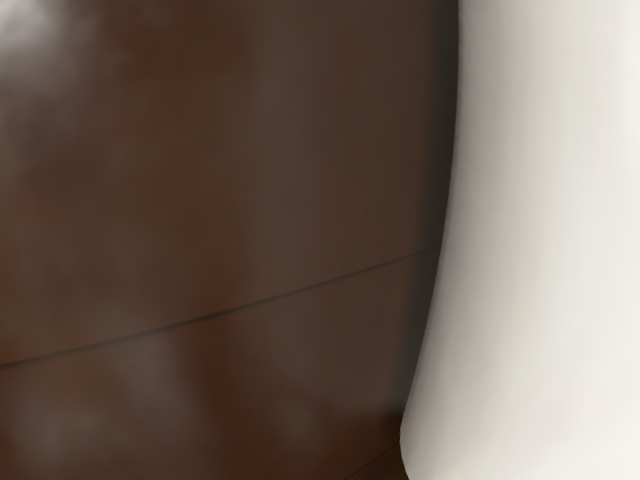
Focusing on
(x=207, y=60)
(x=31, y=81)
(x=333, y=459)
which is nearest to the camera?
(x=31, y=81)

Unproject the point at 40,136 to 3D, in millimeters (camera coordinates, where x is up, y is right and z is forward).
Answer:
(70, -190, 162)

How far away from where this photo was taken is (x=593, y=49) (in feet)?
0.521

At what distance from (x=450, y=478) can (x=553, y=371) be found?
234mm

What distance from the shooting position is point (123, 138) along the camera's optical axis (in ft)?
0.661

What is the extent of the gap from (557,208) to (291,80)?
0.816ft

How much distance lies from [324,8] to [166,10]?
0.149m

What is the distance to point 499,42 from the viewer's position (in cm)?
24.4

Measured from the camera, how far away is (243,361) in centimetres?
32.5

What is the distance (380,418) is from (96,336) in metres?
0.520

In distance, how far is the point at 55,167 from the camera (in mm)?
176

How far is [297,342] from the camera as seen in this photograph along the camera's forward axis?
1.198 feet

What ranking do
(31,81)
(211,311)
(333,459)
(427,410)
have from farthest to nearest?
(333,459)
(427,410)
(211,311)
(31,81)

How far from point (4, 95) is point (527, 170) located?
0.404 meters

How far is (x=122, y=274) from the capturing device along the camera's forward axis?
0.747ft

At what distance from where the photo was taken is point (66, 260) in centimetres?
19.6

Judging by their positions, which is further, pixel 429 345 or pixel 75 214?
pixel 429 345

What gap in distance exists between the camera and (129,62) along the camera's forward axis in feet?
0.609

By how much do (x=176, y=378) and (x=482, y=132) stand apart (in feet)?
1.270

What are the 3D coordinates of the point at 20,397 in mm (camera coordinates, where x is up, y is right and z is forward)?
(-138, -262, 183)

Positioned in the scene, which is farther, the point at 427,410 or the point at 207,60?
the point at 427,410

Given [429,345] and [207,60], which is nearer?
[207,60]

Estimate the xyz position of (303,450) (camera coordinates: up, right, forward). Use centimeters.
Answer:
(-32.6, -2.6, 44.4)
